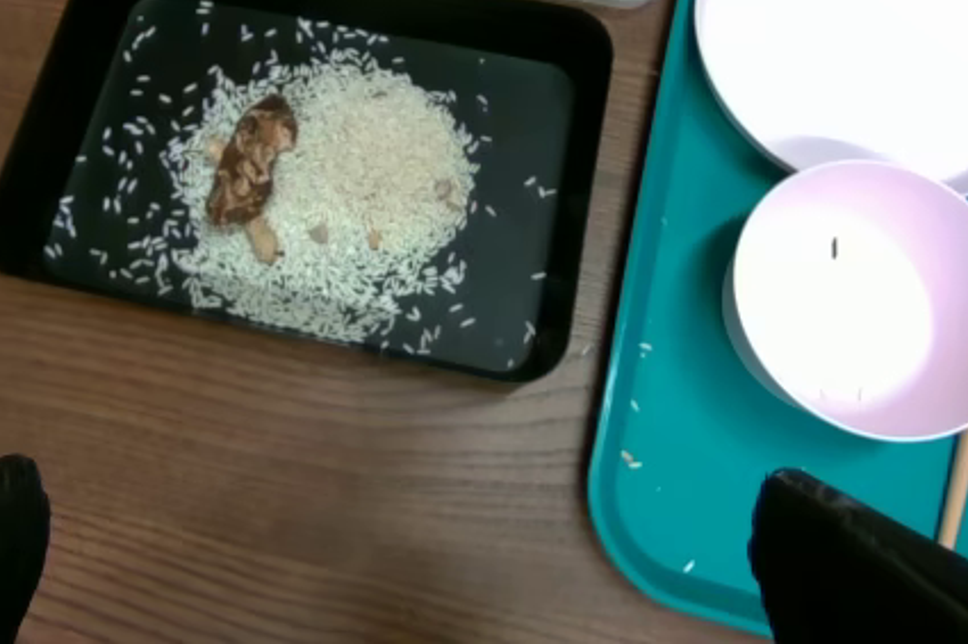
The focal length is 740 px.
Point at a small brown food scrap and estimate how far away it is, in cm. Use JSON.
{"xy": [267, 130], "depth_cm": 36.7}
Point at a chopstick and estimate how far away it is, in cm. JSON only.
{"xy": [964, 463], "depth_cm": 32.6}
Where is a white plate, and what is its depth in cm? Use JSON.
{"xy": [884, 26], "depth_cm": 38.6}
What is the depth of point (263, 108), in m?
0.372
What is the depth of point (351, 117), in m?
0.383
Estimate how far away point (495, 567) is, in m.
0.324
